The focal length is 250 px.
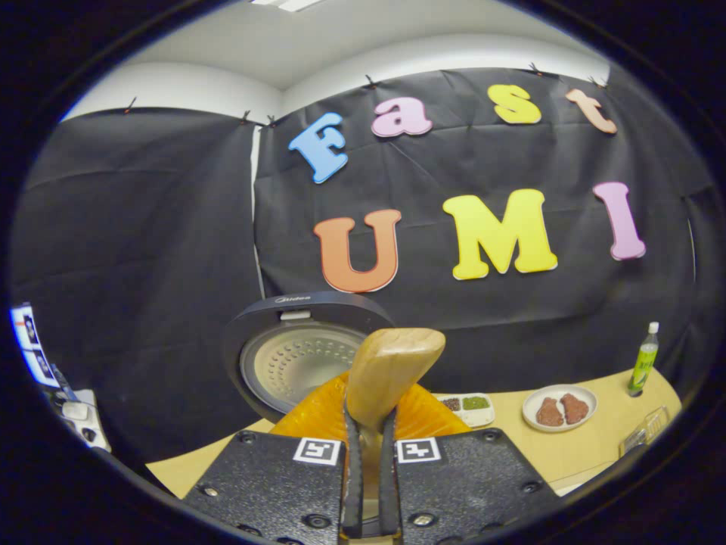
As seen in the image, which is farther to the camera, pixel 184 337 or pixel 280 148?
pixel 280 148

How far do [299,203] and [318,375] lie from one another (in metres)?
0.779

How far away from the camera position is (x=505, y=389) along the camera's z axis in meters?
0.636

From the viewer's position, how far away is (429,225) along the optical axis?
0.743 m

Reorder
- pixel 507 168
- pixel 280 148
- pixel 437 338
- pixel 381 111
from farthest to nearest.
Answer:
pixel 280 148
pixel 381 111
pixel 507 168
pixel 437 338

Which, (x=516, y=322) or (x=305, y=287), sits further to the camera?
(x=305, y=287)

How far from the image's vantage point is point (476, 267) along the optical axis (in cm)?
69.4

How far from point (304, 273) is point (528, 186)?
2.778 feet

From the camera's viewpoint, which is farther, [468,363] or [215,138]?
[215,138]

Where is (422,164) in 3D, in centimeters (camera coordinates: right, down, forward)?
(20.0, -41.6, 73.6)

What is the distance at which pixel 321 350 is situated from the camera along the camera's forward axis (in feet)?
0.745

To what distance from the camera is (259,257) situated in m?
0.888

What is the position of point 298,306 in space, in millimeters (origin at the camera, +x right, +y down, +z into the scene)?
(-56, 33, 204)

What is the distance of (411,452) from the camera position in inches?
2.22

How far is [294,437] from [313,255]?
0.806m

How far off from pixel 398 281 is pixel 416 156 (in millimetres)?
491

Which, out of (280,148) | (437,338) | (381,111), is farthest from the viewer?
(280,148)

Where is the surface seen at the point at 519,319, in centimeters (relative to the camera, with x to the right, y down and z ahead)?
(48.8, 16.5, 63.5)

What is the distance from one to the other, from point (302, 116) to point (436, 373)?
128.5cm

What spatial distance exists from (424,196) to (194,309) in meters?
0.895

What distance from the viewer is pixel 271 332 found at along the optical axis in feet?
0.701

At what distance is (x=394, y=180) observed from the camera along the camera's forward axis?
773 mm

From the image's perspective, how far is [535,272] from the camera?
0.619 m
